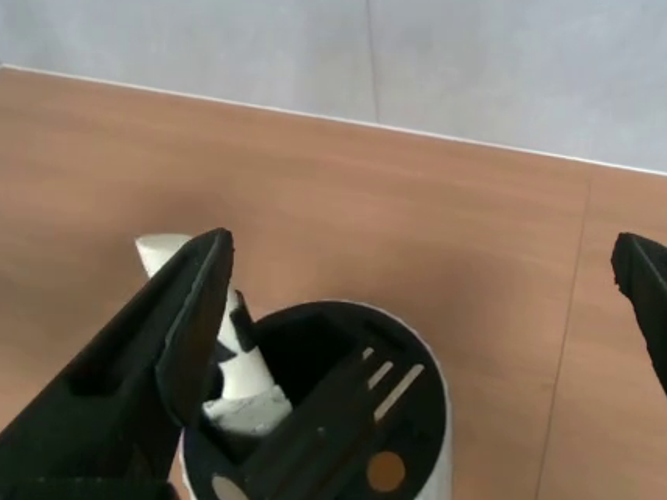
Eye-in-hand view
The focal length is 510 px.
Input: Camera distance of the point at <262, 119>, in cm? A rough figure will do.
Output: 89 centimeters
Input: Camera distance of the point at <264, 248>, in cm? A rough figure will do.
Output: 69 centimeters
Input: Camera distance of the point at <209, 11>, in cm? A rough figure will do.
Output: 77 centimeters
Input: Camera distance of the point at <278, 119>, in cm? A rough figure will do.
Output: 88 centimeters
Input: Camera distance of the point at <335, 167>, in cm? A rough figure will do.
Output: 79 centimeters
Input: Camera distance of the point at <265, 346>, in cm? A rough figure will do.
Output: 34 centimeters
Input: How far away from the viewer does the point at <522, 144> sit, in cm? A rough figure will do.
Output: 69 centimeters
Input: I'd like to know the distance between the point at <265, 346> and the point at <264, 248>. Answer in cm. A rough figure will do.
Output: 36 centimeters
